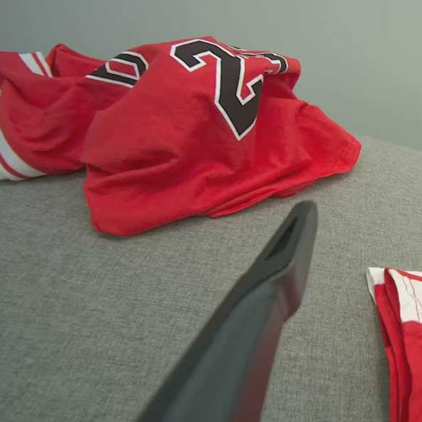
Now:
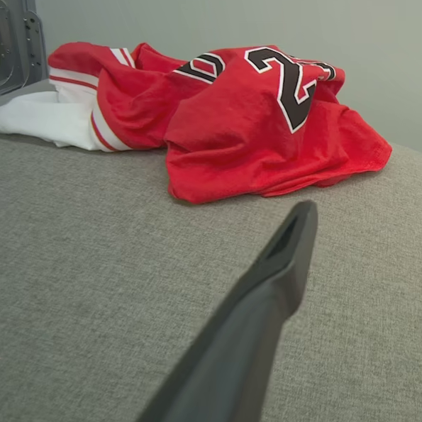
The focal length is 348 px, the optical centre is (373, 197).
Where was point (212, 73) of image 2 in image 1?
[134, 75]
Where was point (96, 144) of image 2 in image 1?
[1, 173]
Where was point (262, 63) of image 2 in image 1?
[192, 59]
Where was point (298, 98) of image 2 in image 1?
[242, 98]
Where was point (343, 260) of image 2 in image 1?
[310, 286]
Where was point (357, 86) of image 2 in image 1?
[322, 75]
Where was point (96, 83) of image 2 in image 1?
out of view
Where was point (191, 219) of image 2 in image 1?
[121, 256]
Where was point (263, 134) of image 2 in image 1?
[202, 144]
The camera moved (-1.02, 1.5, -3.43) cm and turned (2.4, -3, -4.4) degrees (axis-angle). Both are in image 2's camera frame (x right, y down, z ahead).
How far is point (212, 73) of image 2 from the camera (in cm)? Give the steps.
Same point in image 1: (134, 75)
Lens distortion: too large to triangulate
Depth by eye ≈ 24.7 cm
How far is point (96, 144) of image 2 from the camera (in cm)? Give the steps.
Same point in image 1: (1, 173)
Lens distortion: too large to triangulate
Depth by eye ≈ 23.4 cm
